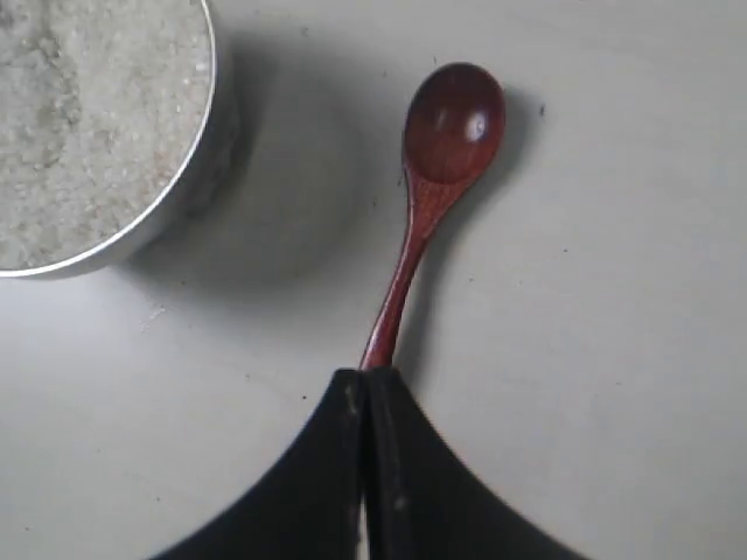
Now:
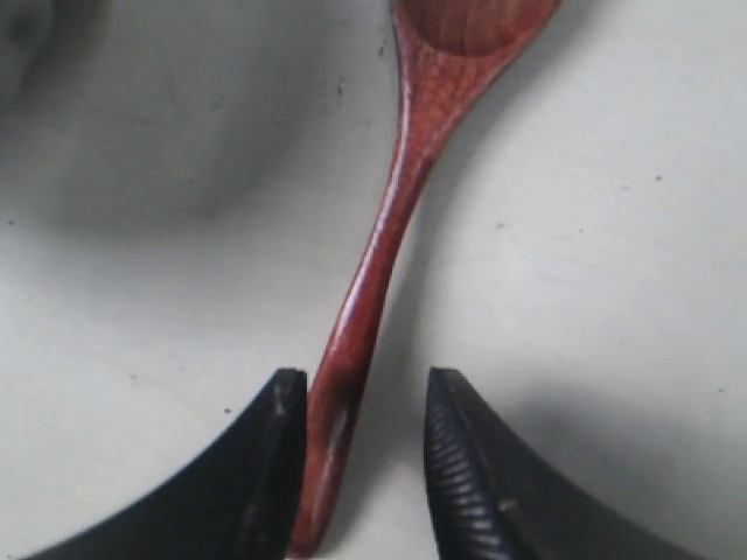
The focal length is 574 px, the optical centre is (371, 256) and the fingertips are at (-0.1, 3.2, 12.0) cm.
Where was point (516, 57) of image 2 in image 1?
[472, 184]
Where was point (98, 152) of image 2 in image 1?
[244, 241]
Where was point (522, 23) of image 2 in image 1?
[474, 166]
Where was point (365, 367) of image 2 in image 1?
[388, 364]
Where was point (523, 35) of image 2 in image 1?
[474, 172]
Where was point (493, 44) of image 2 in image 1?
[458, 178]
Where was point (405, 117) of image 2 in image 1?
[411, 217]
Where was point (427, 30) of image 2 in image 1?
[423, 171]
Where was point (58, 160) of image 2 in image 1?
[223, 246]
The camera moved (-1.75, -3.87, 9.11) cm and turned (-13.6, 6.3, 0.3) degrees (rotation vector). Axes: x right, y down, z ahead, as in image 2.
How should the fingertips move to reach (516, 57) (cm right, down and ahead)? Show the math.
Same point in image 1: (472, 184)
Lens distortion: small
Without the rotation = (472, 184) rotated by (13.6, -6.3, -0.3) degrees = (411, 40)
Shift in x = 411 − 516 = -105 px
Pixels from centre = 411 − 371 = 40 px
Depth = (focal length × move right − pixels from centre × move ahead) / shift = (574 × (-1.75) − 40 × 9.11) / (-105) = (-1004.5 − 364.4) / (-105) = -1368.9 / (-105) = 13.0 cm
Right of the camera = (x − centre x) × depth / focal length = (516 − 371) × 13.0 / 574 = 3.3 cm
Down from the camera = (y − centre y) × depth / focal length = (57 − 256) × 13.0 / 574 = -4.5 cm
Offset = (right, down, depth) − fingertips = (3.3, -4.5, 13.0) − (-0.1, 3.2, 12.0) = (3.4, -7.7, 1.0) cm
Between the fingers? no
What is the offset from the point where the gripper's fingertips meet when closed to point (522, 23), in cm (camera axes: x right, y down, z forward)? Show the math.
Same point in image 1: (474, 166)
Lens distortion: small
Without the rotation = (474, 166) rotated by (13.6, -6.3, -0.3) degrees = (414, 20)
Shift in x = 414 − 522 = -108 px
Pixels from centre = 414 − 371 = 43 px
Depth = (focal length × move right − pixels from centre × move ahead) / shift = (574 × (-1.75) − 43 × 9.11) / (-108) = (-1004.5 − 391.73) / (-108) = -1396.23 / (-108) = 12.9 cm
Right of the camera = (x − centre x) × depth / focal length = (522 − 371) × 12.9 / 574 = 3.4 cm
Down from the camera = (y − centre y) × depth / focal length = (23 − 256) × 12.9 / 574 = -5.2 cm
Offset = (right, down, depth) − fingertips = (3.4, -5.2, 12.9) − (-0.1, 3.2, 12.0) = (3.5, -8.4, 0.9) cm
Between the fingers? no
